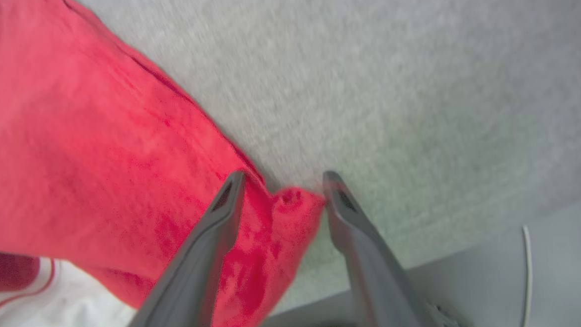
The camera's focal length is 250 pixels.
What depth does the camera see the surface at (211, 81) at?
12 cm.
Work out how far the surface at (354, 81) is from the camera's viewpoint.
11 cm.
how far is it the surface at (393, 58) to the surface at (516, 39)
4 cm.
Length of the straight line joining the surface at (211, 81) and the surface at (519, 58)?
13 cm.
